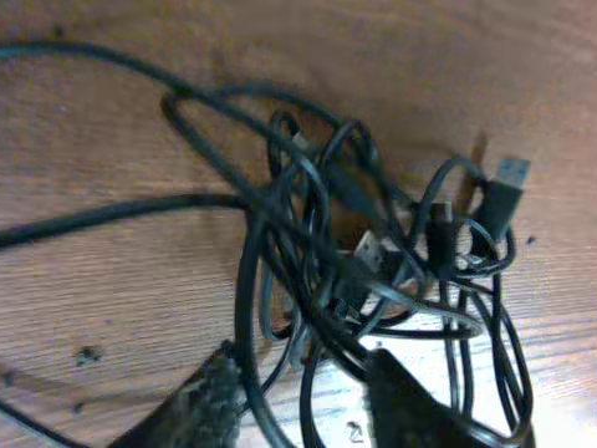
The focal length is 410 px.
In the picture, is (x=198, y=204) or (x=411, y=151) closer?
(x=198, y=204)

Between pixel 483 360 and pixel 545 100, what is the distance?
0.13m

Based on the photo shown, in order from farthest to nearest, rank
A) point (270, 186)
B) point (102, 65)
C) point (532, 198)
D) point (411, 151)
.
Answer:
point (532, 198) → point (411, 151) → point (270, 186) → point (102, 65)

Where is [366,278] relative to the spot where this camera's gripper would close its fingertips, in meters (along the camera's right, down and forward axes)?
(0.020, -0.016, 0.040)

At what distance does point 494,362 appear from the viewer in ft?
0.65

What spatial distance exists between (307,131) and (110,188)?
67 millimetres

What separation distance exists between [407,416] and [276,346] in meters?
0.10

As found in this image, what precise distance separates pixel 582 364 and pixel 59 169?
303 mm

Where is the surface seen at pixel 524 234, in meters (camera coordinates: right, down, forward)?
(0.115, 0.005, 0.200)

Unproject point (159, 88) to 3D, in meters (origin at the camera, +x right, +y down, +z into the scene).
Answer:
(-0.042, -0.041, 0.122)

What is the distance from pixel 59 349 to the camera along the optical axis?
129mm

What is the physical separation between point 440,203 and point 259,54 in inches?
3.51

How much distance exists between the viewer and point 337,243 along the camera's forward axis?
0.518 feet

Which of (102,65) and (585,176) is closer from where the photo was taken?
(102,65)

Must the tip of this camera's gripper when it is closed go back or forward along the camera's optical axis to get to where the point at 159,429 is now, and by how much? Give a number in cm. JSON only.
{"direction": "back", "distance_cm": 3.6}

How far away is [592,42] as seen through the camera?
18.8cm

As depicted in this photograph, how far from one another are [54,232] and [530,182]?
0.20m

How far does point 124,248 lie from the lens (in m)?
0.13

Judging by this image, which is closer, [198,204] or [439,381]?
[198,204]

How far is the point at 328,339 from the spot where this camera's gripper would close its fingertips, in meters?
0.05

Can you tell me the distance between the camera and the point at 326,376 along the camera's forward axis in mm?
172

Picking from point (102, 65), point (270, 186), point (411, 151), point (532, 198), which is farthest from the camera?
point (532, 198)

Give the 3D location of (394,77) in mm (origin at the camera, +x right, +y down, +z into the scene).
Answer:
(37, -55, 151)

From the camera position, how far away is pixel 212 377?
7.6cm

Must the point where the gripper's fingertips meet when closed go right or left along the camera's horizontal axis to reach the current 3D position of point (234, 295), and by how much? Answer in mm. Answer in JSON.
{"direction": "left", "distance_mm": 26}

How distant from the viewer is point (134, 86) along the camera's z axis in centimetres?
12.0

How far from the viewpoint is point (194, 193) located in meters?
0.13
